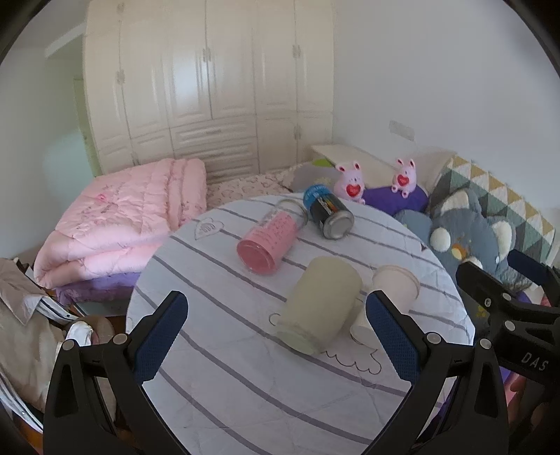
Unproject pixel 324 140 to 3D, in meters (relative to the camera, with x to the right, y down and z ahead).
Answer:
(0.514, -0.944, 2.091)

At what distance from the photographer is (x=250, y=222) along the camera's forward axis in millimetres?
446

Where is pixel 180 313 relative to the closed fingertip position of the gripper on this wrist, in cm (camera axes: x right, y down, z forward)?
(-4.7, 0.7, -3.4)

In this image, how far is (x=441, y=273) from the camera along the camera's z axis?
1.009 ft

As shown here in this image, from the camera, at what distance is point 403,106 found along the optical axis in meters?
1.087

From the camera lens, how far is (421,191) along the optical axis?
85.6cm

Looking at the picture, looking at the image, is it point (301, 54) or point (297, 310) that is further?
point (301, 54)

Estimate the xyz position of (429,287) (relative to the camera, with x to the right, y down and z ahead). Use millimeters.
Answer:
(261, 96, 287)

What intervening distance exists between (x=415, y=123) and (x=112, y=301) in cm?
203.2

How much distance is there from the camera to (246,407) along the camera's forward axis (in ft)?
0.575

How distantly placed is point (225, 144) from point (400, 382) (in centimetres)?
203.9

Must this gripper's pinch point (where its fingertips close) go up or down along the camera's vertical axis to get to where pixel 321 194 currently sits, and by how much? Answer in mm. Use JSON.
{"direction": "up", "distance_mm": 106}

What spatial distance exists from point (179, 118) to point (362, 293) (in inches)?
77.19

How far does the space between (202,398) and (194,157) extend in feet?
6.525

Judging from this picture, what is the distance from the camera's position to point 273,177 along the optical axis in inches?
65.51

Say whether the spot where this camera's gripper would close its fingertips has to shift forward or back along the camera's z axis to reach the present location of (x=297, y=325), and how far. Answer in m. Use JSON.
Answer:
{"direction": "forward", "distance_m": 0.074}

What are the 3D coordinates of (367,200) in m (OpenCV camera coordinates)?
(0.368, -0.120, 0.801)

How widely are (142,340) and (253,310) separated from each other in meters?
0.234

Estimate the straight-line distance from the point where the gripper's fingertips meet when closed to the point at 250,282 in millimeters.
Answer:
204

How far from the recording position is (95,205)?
88.9cm

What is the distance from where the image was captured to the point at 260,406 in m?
0.176

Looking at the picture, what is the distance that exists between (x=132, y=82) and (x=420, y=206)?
230.1 cm

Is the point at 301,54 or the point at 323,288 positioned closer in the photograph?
the point at 323,288

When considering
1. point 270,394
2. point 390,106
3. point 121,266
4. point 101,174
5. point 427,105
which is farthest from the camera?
point 101,174

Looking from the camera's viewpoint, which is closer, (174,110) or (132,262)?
(132,262)

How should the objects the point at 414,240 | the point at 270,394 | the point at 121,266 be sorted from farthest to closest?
the point at 121,266
the point at 414,240
the point at 270,394

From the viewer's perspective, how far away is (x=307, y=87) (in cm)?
172.9
